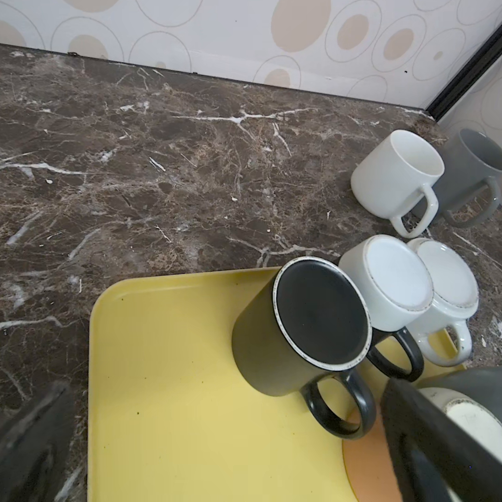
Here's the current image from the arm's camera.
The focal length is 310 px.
If the white mug at [401, 169] were pushed sideways until it fit snugly against the black mug at [302, 331], which way would it travel in the photo, right or left?
a. right
b. left
Answer:
b
To bring the white cup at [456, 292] toward the black mug at [302, 331], should the gripper drag it rightward in the image?
a. no
b. yes
Answer:
a
Is the white cup closer to the left or right edge of the photo?
a. left
b. right
Answer:
b
